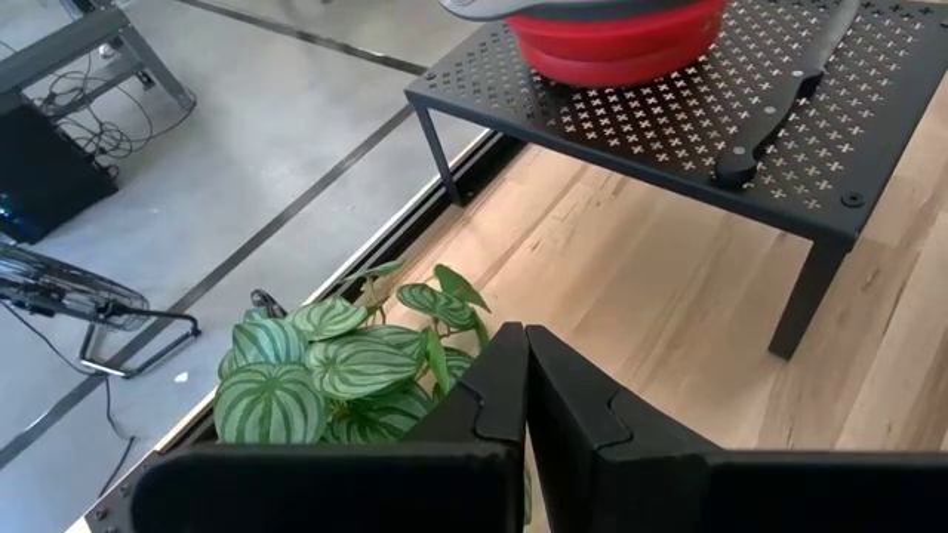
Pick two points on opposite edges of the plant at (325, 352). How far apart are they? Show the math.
Physical size ~ 14.3 cm
Edges: (227, 352), (467, 352)
Size in pixels = 467 - 227 = 240 px
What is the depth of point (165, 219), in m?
2.098
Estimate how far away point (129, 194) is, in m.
2.290
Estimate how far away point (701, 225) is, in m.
0.409
